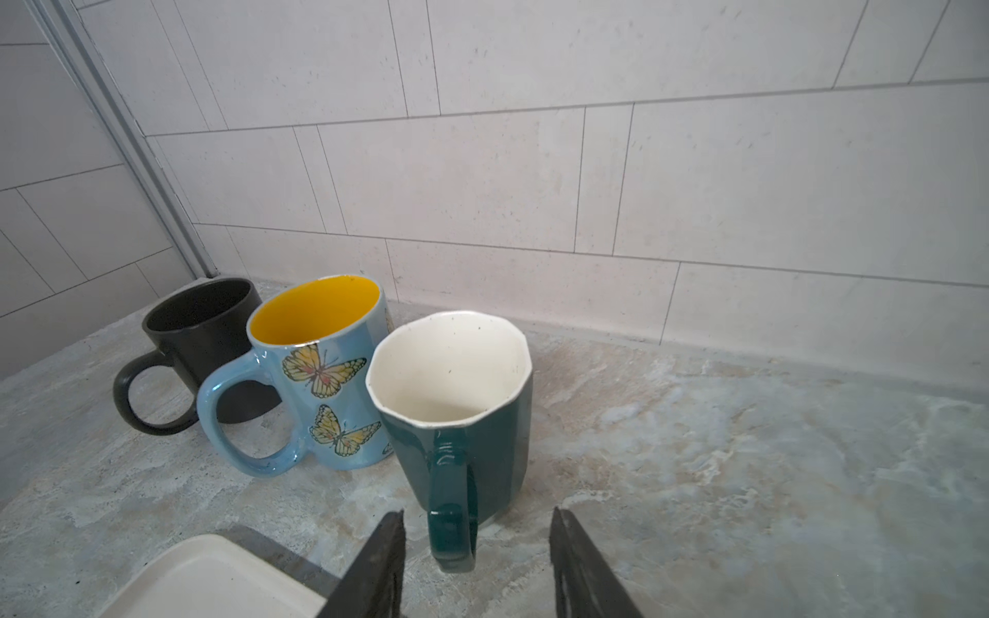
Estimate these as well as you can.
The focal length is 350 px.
A cursor meant for the dark teal mug near x=451, y=367 was placed on the handle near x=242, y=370 by mistake. Which direction, as seen in this photo, corrects it: right or left?
a) left b) right
b) right

Spin the picture half a turn in its own plane. Which side of the dark teal mug near x=451, y=367 is the handle on then, left or right?
a) right b) left
a) right

Would swinging the camera right bring the black mug near x=214, y=344 closer to the middle of the image?
a) no b) yes
a) no

If a grasp were aimed at the exact centre of this view, on which side of the black mug near x=214, y=344 would the gripper close, right or left?
a) right b) left
a) right

